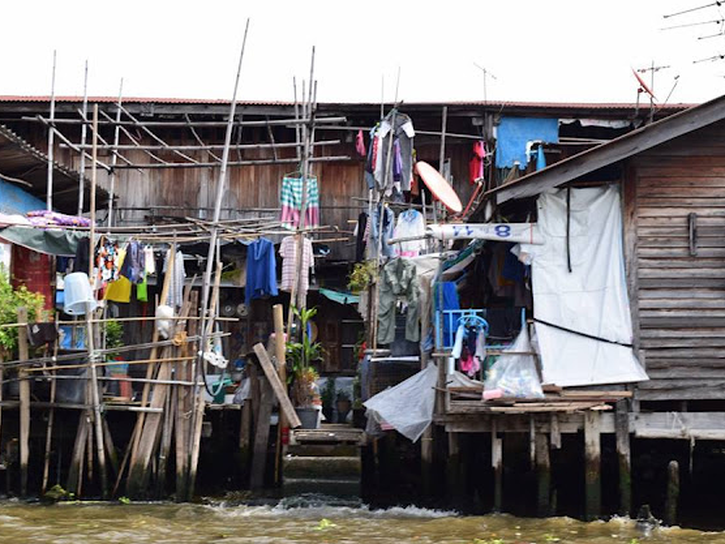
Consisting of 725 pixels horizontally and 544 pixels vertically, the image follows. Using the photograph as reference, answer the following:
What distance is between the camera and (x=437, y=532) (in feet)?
40.0

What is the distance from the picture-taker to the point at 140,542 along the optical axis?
37.9 ft

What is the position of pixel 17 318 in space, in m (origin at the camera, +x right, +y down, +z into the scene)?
(-4.68, 0.64, 14.39)

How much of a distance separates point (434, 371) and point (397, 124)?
6.57 meters

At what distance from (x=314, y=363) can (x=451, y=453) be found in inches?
346

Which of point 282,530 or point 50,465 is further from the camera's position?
point 50,465

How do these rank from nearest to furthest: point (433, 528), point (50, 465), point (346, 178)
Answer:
1. point (433, 528)
2. point (50, 465)
3. point (346, 178)

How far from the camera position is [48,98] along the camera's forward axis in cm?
2146

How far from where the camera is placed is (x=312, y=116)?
1770cm

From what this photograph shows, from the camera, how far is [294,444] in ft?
48.6

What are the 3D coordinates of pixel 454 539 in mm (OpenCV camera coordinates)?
(1025, 2980, 11735)

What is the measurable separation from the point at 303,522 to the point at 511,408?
2.99m

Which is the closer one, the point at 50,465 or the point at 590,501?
the point at 590,501

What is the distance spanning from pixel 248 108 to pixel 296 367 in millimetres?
7499

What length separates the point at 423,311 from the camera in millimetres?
16378

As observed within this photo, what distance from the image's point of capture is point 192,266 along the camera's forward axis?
21.4 meters

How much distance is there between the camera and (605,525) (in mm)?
12634

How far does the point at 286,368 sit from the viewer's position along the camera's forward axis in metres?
15.7

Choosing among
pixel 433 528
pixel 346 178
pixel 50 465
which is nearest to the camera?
pixel 433 528

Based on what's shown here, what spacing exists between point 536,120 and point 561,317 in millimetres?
8764

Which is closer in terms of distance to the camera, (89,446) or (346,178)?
(89,446)

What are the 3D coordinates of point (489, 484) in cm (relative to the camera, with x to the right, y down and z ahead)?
(189, 315, 1560)

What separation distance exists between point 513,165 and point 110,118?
319 inches
